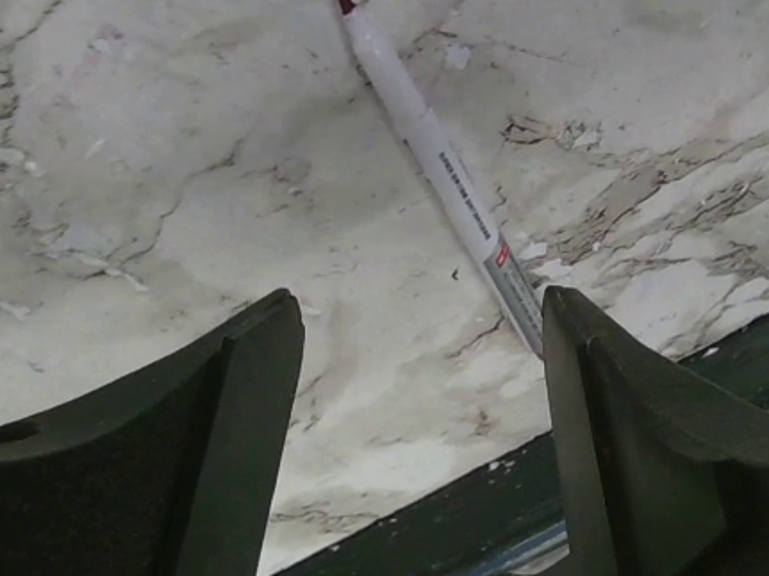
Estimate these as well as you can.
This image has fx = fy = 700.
Prompt: How far must I push the gripper forward so the fingertips line up with the pen?
Response: 1.9 in.

